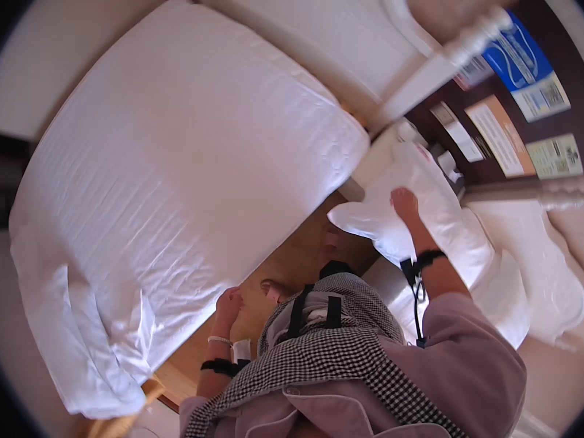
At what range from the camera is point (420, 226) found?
18.31 inches

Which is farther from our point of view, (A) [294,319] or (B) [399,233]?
(B) [399,233]

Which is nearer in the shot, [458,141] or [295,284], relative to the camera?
[458,141]

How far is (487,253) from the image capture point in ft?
2.314

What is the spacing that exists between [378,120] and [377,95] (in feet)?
0.403

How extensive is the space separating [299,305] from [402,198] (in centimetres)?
38.1

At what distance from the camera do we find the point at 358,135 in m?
0.755

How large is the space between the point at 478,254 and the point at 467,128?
20.19 inches

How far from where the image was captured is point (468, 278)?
2.173 feet

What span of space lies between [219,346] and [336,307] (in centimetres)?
28.9

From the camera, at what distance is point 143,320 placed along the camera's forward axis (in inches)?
26.53

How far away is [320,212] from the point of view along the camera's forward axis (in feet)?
4.270

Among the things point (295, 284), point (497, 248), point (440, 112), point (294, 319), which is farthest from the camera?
point (295, 284)

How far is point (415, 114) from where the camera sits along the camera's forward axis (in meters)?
0.721

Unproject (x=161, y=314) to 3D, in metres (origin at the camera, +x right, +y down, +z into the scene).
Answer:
(-0.509, 0.371, 0.701)

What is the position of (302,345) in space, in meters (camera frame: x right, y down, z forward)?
(0.012, 0.165, 0.257)

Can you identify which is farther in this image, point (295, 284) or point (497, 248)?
point (295, 284)

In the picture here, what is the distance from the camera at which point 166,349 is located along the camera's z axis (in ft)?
2.294

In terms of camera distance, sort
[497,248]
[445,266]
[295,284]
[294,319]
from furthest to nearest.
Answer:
[295,284], [497,248], [294,319], [445,266]

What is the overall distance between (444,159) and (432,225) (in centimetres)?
31.1

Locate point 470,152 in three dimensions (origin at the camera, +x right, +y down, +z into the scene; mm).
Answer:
(673, -245, 617)

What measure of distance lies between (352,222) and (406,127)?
18.34 inches

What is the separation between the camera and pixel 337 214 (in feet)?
2.758
